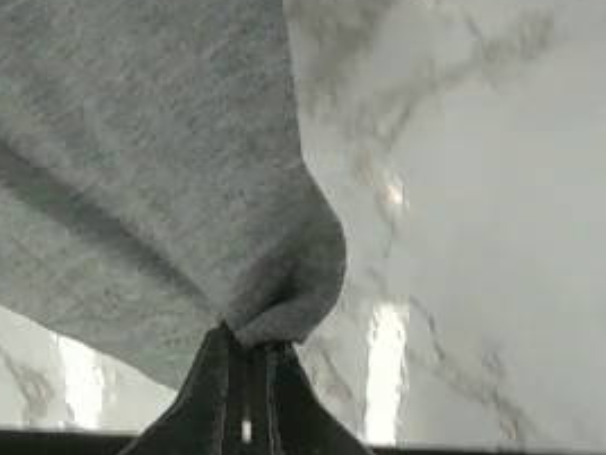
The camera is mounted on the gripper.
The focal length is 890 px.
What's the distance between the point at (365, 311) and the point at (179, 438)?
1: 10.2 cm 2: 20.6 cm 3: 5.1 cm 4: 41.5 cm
2: 20.6 cm
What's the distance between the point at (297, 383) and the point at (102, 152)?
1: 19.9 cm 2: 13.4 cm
2: 13.4 cm
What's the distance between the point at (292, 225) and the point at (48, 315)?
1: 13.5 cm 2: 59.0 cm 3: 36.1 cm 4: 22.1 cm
1: 13.5 cm
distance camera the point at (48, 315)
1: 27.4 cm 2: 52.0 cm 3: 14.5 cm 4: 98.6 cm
1: 27.4 cm
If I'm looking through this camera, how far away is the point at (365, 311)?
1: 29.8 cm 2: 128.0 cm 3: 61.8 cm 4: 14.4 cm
1: 29.8 cm
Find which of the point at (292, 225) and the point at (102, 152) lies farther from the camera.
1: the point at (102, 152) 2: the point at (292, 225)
1: the point at (102, 152)
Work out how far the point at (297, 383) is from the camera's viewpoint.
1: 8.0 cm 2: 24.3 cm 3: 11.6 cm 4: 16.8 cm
3: 11.6 cm
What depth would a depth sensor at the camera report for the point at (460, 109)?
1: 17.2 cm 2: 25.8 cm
2: 25.8 cm
